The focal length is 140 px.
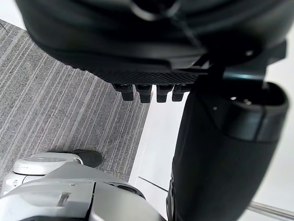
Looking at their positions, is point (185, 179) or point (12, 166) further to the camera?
point (12, 166)

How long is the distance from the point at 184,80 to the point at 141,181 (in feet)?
1.607

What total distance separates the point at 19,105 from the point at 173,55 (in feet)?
2.165

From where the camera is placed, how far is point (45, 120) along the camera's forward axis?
1.695 ft

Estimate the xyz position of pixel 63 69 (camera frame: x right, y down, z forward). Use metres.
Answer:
(-0.371, -0.200, 0.567)

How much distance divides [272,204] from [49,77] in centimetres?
71.8

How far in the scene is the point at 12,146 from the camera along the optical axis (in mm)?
466

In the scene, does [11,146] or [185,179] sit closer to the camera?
[185,179]

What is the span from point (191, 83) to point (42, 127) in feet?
2.021

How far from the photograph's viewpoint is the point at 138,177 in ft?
1.713

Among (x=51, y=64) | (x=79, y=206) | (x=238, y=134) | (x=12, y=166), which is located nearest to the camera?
(x=238, y=134)

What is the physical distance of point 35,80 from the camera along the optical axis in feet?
1.714

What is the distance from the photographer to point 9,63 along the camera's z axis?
1.622 feet

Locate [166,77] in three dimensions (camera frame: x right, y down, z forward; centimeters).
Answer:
(0.7, -2.0, 6.7)

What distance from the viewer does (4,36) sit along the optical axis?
492 millimetres

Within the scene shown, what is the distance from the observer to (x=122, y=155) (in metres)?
0.617

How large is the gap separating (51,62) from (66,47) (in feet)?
2.173

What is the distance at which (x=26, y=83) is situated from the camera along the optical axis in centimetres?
50.9

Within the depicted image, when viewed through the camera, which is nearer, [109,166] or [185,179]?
[185,179]

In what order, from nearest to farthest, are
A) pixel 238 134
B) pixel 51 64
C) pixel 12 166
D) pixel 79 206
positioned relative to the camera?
pixel 238 134 < pixel 79 206 < pixel 12 166 < pixel 51 64

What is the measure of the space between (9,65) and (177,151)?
72.0 cm

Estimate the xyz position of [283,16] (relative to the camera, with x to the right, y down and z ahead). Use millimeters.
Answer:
(38, -29, 39)

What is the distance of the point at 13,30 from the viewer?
1.660ft
